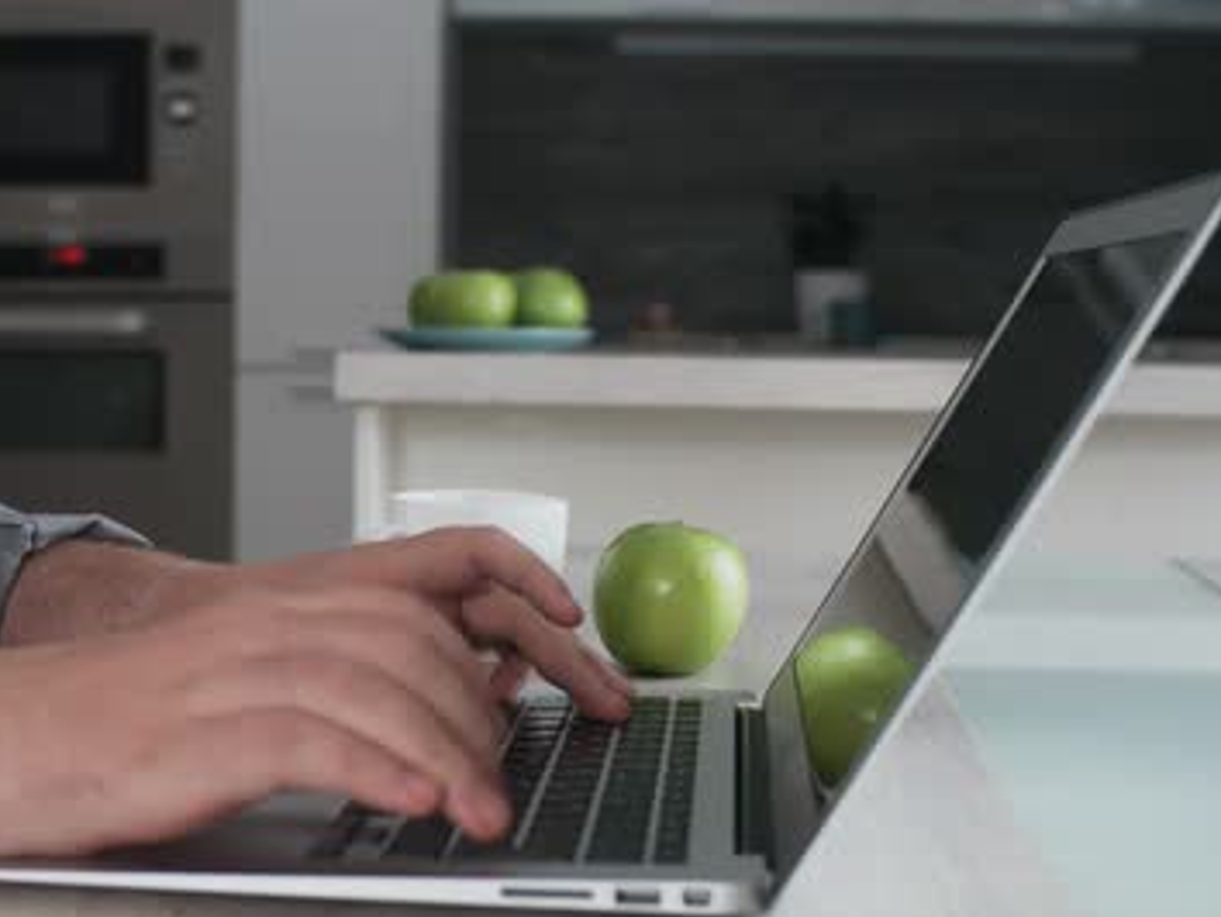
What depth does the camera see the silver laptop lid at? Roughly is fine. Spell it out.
nine hundred sixty-eight millimetres
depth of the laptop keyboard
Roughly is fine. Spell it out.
nine hundred fifty-eight millimetres
